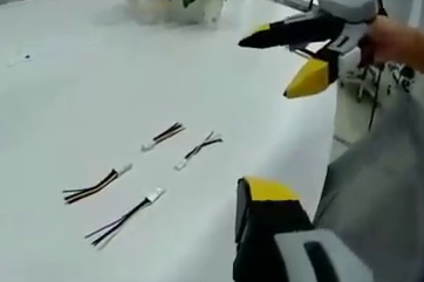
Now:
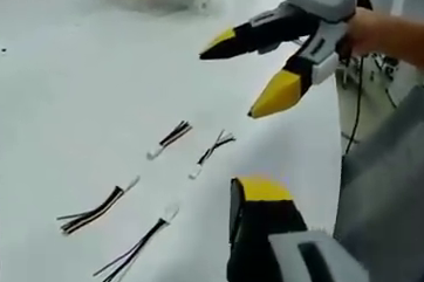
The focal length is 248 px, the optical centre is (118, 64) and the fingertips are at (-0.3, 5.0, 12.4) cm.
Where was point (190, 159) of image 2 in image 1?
[178, 154]
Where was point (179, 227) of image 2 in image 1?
[163, 206]
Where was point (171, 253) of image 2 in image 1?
[154, 225]
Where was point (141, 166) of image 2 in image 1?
[135, 156]
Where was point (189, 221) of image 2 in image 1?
[172, 202]
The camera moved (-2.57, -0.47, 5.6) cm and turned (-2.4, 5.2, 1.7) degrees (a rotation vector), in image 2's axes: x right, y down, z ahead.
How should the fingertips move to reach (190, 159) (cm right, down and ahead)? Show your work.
Same point in image 1: (178, 154)
Lens distortion: large, but it mostly cancels out here
Without the rotation = (178, 154) rotated by (2.4, -5.2, -1.7) degrees = (156, 140)
Disparity in x = 156 - 190 = -34 px
Pixels from centre = 156 - 118 = 38 px
Depth = (focal length · move right - pixels from centre · move ahead) / disparity = (248 · (-2.57) - 38 · 5.6) / (-34) = (-637.36 - 212.8) / (-34) = -850.16 / (-34) = 25.0 cm
Right of the camera ≈ 7.8 cm
Down from the camera ≈ 10.4 cm
Offset = (right, down, depth) - fingertips = (7.8, 10.4, 25.0) - (-0.3, 5.0, 12.4) = (8.1, 5.4, 12.6) cm
Between the fingers? no
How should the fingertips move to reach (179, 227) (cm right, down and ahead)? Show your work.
Same point in image 1: (163, 206)
Lens distortion: too large to triangulate
Depth by eye ≈ 17.9 cm
Right of the camera ≈ 5.4 cm
Down from the camera ≈ 14.3 cm
Offset = (right, down, depth) - fingertips = (5.4, 14.3, 17.9) - (-0.3, 5.0, 12.4) = (5.7, 9.3, 5.5) cm
Between the fingers? no
